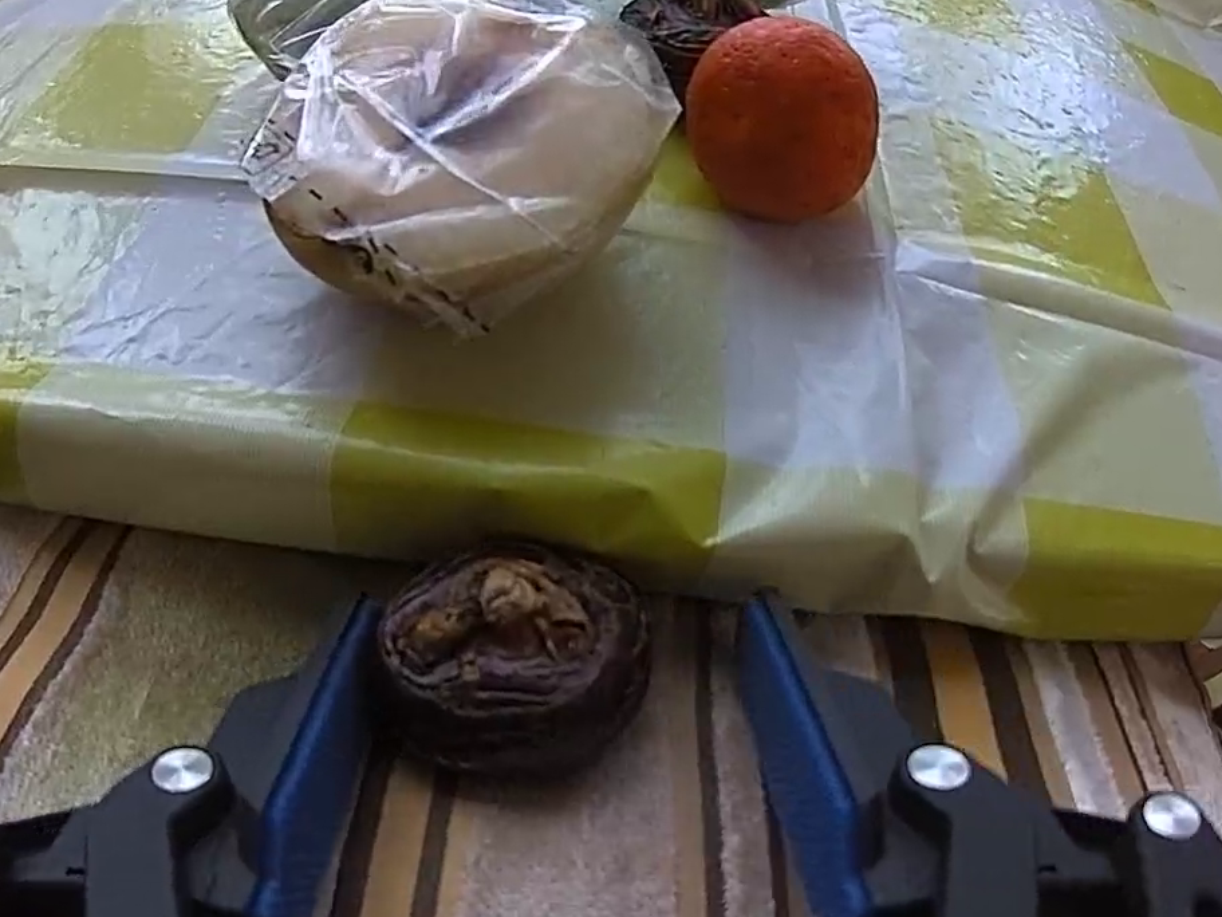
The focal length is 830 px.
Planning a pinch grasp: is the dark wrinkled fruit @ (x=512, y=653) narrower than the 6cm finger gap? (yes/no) Yes.
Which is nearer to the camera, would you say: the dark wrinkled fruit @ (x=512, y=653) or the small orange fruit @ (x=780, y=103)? It looks like the dark wrinkled fruit is nearer.
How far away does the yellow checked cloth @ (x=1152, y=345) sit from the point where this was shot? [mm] It's roughly 149mm from the lens.
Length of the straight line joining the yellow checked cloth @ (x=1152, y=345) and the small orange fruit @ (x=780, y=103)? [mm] 102mm or so.
